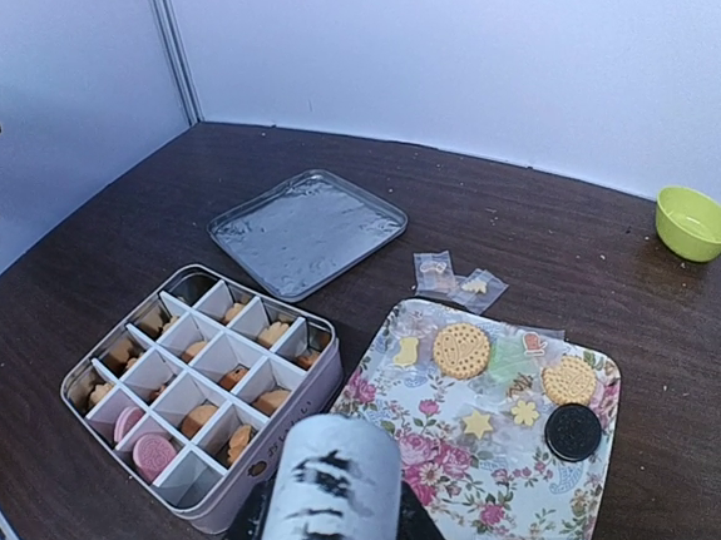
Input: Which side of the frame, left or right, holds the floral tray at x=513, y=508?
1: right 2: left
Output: 1
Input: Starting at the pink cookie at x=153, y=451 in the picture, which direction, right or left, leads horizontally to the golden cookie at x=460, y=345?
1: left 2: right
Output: 2
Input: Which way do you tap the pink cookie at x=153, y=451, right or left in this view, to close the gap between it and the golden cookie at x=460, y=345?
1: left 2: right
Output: 2
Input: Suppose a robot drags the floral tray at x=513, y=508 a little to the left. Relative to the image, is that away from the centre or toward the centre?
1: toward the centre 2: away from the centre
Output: 1
